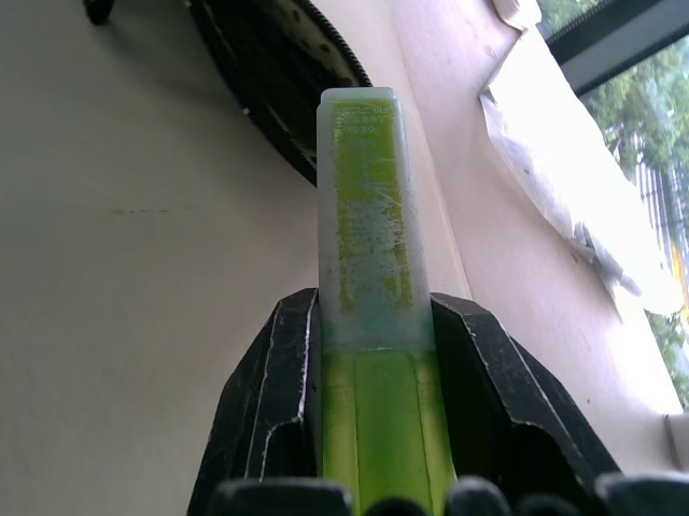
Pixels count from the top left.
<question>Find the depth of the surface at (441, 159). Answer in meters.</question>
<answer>0.335 m</answer>
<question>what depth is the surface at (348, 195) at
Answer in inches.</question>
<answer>4.0 in</answer>
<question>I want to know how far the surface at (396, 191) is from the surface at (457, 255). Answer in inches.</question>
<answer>8.6 in</answer>
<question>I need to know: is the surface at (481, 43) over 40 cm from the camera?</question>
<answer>yep</answer>
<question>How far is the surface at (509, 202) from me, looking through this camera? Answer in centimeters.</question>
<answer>38.7 cm</answer>
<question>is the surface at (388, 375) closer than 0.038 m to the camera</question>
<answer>nope</answer>
